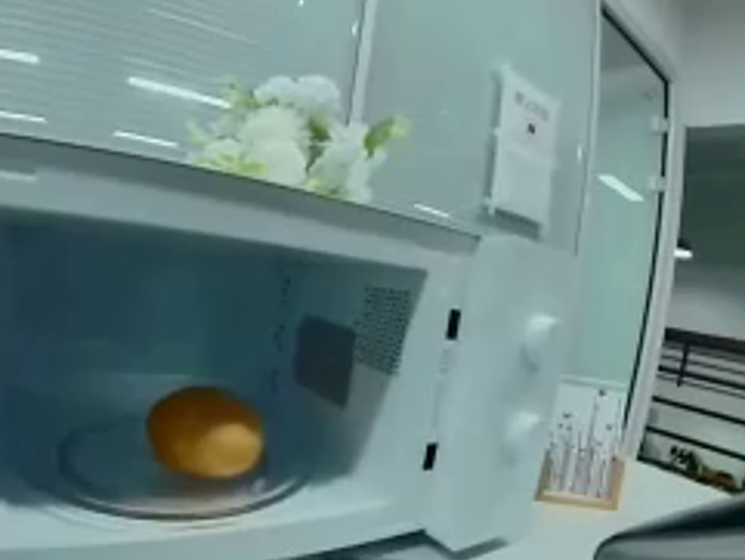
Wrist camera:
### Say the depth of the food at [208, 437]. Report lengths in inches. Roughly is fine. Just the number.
12

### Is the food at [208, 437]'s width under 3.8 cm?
No.

